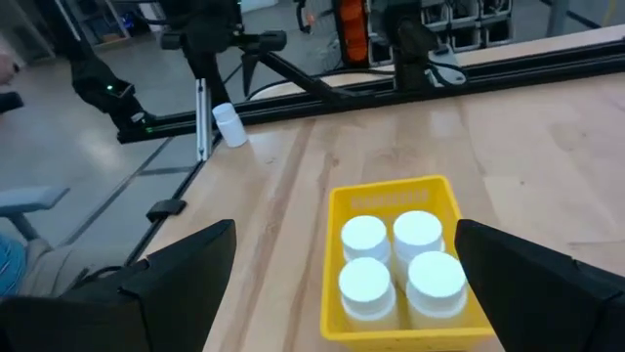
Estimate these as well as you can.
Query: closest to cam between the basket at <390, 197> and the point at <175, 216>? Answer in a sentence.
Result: The basket at <390, 197> is closest.
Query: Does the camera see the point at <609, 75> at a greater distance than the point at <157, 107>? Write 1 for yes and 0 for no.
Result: 0
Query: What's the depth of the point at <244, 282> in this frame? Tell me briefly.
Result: Close to 33.2 cm.
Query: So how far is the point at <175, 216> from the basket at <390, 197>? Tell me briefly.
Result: Best guess: 30.9 cm.
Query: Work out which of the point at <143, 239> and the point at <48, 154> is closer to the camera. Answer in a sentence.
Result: The closer one is the point at <143, 239>.
